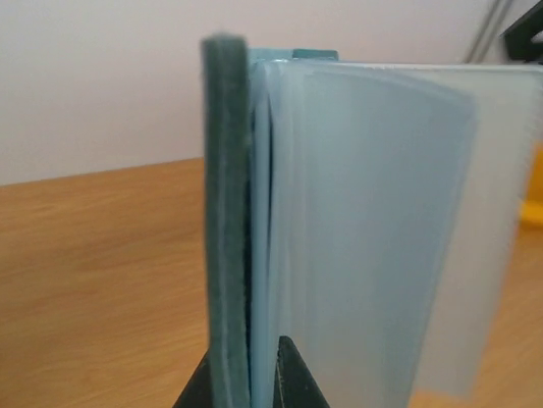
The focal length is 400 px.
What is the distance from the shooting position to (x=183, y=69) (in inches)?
22.28

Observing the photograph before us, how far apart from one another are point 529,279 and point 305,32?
48.5 cm

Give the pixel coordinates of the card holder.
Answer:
(225,210)

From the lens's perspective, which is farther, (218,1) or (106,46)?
(218,1)

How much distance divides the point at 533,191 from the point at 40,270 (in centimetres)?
78.7

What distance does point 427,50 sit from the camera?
0.788m

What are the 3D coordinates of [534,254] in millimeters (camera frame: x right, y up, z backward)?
(393, -76, -612)

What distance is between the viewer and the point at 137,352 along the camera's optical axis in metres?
0.375

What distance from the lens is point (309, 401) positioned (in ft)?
0.208

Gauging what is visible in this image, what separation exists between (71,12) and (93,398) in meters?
0.417

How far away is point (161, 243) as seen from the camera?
1.627 feet

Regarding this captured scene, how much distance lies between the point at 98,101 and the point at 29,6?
0.432 feet

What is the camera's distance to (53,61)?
0.474m

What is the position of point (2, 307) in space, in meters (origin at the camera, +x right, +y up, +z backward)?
(-0.274, -0.105, -0.385)

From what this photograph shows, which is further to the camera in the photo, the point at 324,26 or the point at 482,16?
the point at 482,16

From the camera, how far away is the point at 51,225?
0.485m

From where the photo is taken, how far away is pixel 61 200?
525 millimetres

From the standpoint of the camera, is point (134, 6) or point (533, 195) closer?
point (134, 6)
